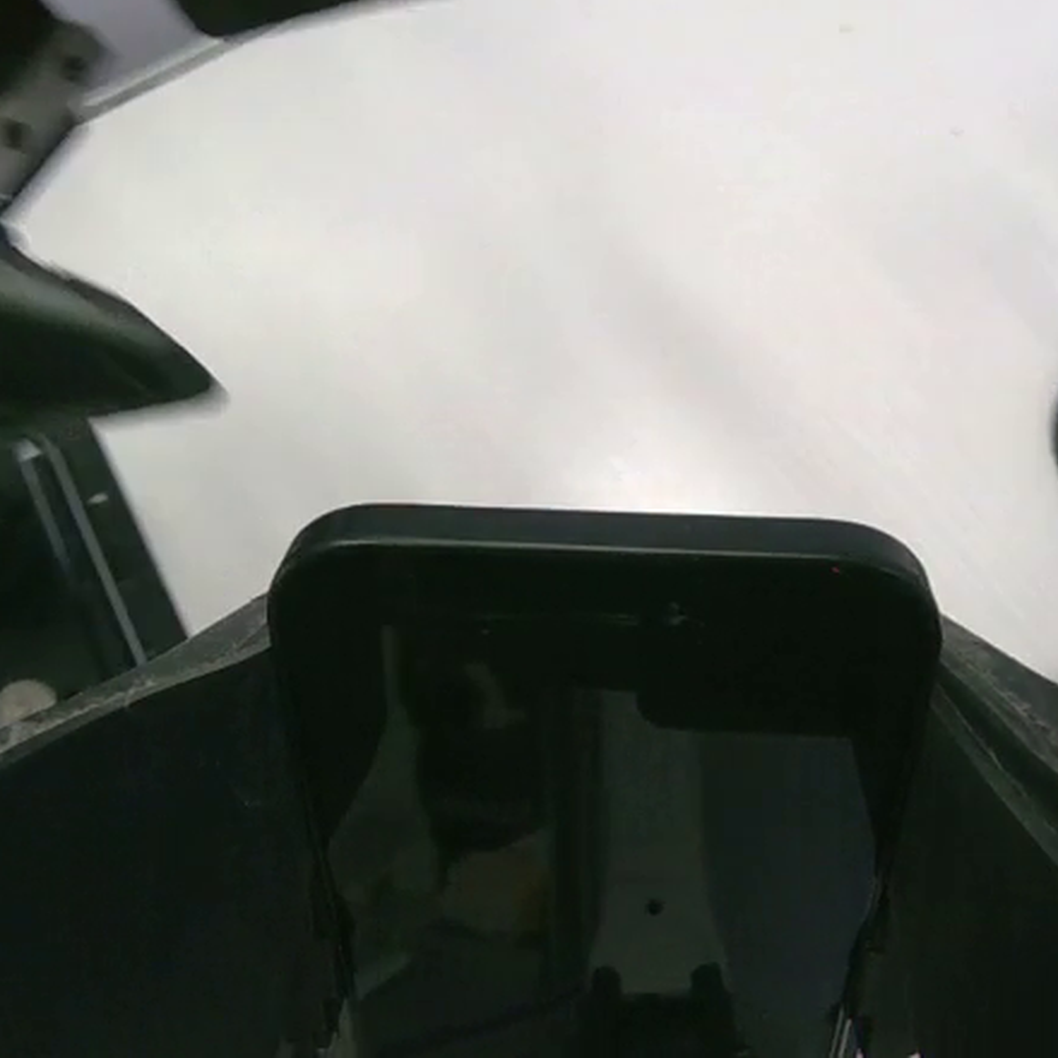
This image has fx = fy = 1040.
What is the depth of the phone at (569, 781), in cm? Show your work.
Actual size ≈ 6.5 cm
Edges: (304, 781), (907, 781)
Apparent size = 907 - 304 = 603 px
Depth = focal length · actual size / apparent size = 1040 · 6.5 / 603 = 11.2 cm
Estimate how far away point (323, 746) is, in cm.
11.2
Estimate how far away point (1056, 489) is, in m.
0.47
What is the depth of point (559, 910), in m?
0.12
